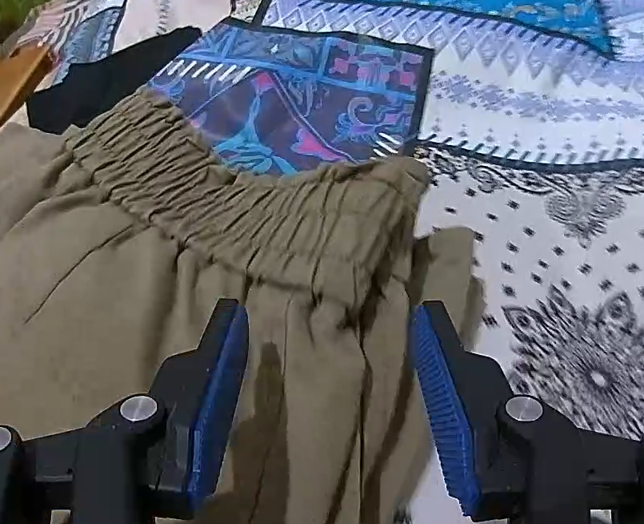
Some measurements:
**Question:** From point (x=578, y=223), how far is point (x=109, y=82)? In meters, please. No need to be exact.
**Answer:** 0.50 m

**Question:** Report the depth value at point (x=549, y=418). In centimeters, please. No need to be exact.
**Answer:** 7 cm

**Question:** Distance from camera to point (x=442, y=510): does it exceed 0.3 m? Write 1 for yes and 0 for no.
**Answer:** 0

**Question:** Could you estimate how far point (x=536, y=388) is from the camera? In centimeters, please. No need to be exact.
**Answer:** 18 cm

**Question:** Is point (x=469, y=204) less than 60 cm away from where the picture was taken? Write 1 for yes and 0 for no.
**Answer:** 1

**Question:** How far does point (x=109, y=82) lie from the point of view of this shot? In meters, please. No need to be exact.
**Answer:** 0.51 m

